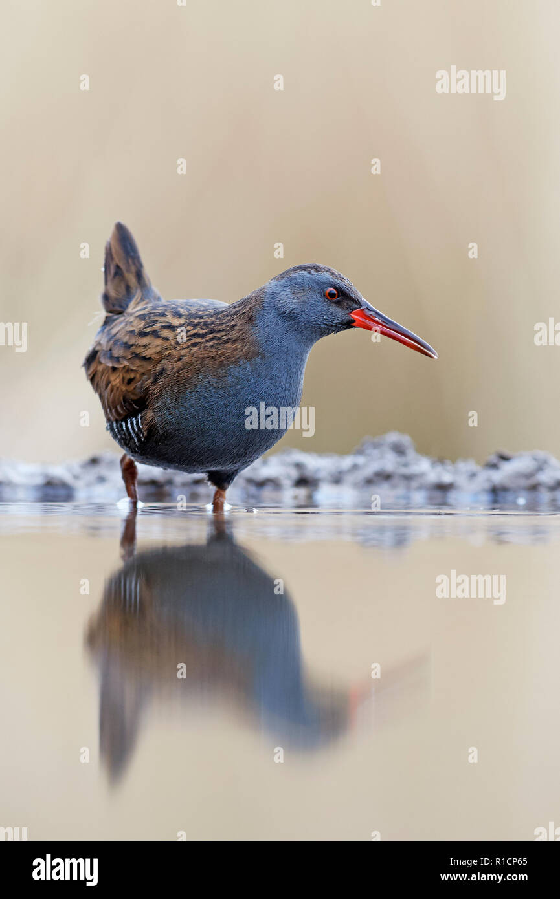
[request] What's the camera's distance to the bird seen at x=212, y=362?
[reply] 22.4 in
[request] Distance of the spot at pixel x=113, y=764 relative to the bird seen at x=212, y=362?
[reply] 11.0 in
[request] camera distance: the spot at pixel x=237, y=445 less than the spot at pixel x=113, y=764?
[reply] no
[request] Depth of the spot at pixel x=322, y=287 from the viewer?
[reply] 22.8 in
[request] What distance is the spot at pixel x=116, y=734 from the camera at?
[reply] 12.7 in
